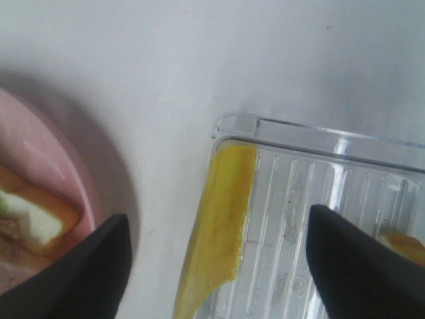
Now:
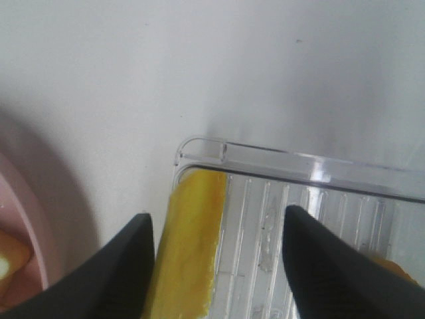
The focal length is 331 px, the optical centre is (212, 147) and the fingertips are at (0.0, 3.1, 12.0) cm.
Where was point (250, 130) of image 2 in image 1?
[281, 107]
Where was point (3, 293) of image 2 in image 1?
[54, 250]
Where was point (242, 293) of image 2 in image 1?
[268, 261]
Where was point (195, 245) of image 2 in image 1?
[227, 214]
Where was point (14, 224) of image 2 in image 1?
[71, 194]
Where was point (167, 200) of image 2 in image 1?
[204, 170]
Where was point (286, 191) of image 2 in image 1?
[312, 168]
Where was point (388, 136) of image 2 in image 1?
[412, 117]
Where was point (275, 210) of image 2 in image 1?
[301, 185]
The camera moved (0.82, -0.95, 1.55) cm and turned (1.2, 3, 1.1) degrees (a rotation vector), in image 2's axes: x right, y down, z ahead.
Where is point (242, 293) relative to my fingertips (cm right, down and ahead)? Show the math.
Same point in image 1: (268, 261)
Lens distortion: small
Corrected for the turn = (268, 261) rotated by (-1.2, -3, -1.1) degrees = (253, 267)
Parallax in y = 267 - 293 = -26 px
Pixels from centre = 267 - 147 = 120 px
Depth = (focal length * move down - pixels from centre * move ahead) / parallax = (331 * (-0.95) - 120 * 1.55) / (-26) = (-314.45 - 186) / (-26) = -500.45 / (-26) = 19.2 cm
Right of the camera = (x - centre x) * depth / focal length = (242 - 212) * 19.2 / 331 = 1.7 cm
Down from the camera = (y - centre y) * depth / focal length = (293 - 147) * 19.2 / 331 = 8.5 cm
Offset = (right, down, depth) - fingertips = (1.7, 8.5, 19.2) - (0.0, 3.1, 12.0) = (1.7, 5.4, 7.2) cm
Is that point where the fingertips would close? no
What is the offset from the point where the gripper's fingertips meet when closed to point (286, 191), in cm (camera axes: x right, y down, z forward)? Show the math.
Same point in image 1: (312, 168)
Lens distortion: small
Corrected for the turn = (312, 168) rotated by (-1.2, -3, -1.1) degrees = (294, 173)
Parallax in y = 173 - 191 = -18 px
Pixels from centre = 173 - 147 = 26 px
Depth = (focal length * move down - pixels from centre * move ahead) / parallax = (331 * (-0.95) - 26 * 1.55) / (-18) = (-314.45 - 40.3) / (-18) = -354.75 / (-18) = 19.7 cm
Right of the camera = (x - centre x) * depth / focal length = (286 - 212) * 19.7 / 331 = 4.4 cm
Down from the camera = (y - centre y) * depth / focal length = (191 - 147) * 19.7 / 331 = 2.6 cm
Offset = (right, down, depth) - fingertips = (4.4, 2.6, 19.7) - (0.0, 3.1, 12.0) = (4.4, -0.5, 7.7) cm
Is that point where the fingertips would close? no
